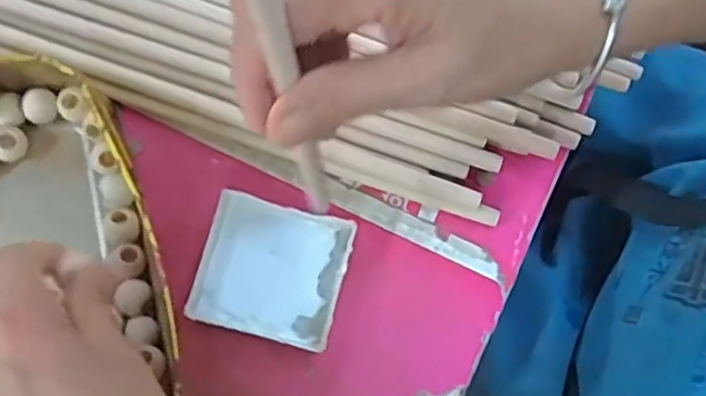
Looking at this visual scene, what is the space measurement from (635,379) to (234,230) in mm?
230

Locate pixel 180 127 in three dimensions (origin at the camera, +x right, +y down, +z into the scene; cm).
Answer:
(-9.8, -4.0, 40.2)

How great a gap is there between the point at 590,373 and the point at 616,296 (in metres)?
0.05

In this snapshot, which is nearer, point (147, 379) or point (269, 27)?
point (269, 27)

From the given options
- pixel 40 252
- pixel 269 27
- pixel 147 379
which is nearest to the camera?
pixel 269 27

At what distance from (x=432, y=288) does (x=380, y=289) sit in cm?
2.9

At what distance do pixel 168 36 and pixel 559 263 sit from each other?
10.87 inches

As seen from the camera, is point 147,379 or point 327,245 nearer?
point 147,379

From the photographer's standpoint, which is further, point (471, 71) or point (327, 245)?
point (327, 245)

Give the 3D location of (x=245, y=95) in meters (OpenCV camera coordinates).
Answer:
(-0.038, -0.037, 0.253)

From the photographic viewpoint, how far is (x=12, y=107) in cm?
38.5

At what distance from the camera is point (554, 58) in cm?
25.3

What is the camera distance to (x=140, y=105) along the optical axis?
1.313 ft

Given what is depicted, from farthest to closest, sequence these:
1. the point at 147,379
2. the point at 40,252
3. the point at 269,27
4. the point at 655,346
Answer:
the point at 655,346 > the point at 40,252 > the point at 147,379 > the point at 269,27

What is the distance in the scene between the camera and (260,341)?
14.66 inches

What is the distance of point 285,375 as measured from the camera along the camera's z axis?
1.219ft

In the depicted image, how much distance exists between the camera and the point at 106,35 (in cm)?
39.9

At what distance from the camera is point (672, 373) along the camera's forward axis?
0.36 m

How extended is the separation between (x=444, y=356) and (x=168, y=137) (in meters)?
0.20

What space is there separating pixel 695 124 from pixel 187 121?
32.4 centimetres

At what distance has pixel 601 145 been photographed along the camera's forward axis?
481 millimetres

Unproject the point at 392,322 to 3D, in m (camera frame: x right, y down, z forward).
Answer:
(0.021, 0.069, 0.388)

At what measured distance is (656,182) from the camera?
1.493ft
